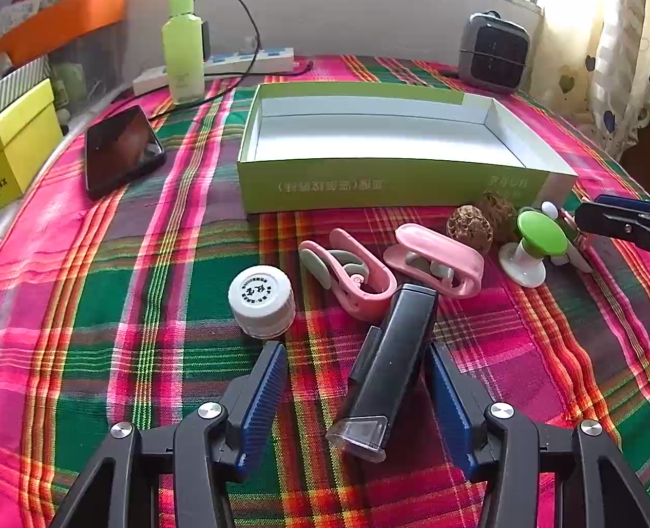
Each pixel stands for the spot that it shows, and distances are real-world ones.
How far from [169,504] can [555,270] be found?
236mm

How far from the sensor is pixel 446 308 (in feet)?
0.471

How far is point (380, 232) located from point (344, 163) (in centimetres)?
4.4

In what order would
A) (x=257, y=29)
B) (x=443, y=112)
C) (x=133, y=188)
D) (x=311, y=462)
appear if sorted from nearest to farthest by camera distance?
(x=311, y=462) → (x=133, y=188) → (x=443, y=112) → (x=257, y=29)

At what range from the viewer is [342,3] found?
47.2 cm

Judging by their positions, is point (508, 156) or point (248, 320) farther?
point (508, 156)

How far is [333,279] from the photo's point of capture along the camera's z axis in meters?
0.142

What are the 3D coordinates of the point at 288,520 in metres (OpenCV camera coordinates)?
(-0.015, 0.090, 0.084)

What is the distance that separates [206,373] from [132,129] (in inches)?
10.41

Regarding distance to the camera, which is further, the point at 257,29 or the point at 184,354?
the point at 257,29

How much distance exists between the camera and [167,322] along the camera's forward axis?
0.136 metres

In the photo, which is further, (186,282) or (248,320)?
(186,282)

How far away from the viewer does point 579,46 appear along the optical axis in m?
0.424

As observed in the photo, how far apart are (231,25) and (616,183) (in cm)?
69.4

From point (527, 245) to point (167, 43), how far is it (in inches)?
15.61

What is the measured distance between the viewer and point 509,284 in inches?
6.01

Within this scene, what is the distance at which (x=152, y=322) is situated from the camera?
136mm

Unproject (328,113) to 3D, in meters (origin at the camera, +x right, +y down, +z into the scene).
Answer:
(0.001, -0.142, 0.277)

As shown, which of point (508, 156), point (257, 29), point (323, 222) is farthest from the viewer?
point (257, 29)

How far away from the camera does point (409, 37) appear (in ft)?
1.753

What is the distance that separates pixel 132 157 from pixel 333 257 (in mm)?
202

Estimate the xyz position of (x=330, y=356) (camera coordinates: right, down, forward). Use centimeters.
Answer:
(0.2, 3.8, 12.8)

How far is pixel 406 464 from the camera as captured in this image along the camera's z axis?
9.8cm
